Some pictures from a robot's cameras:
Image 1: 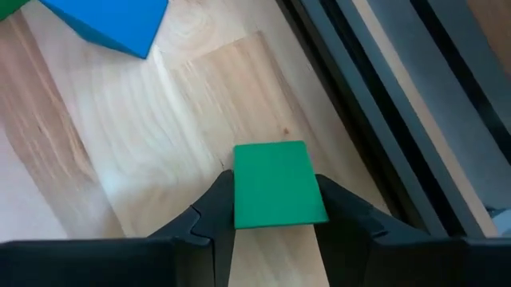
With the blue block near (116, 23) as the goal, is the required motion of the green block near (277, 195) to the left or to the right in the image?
left

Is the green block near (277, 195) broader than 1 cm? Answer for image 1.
yes

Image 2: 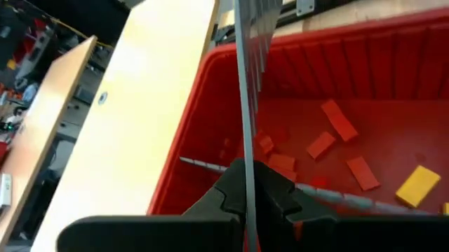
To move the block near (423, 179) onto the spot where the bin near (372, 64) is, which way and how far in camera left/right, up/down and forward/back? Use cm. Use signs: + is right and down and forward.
-6.3, -17.8, +2.2

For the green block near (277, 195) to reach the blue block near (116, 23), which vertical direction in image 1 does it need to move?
up

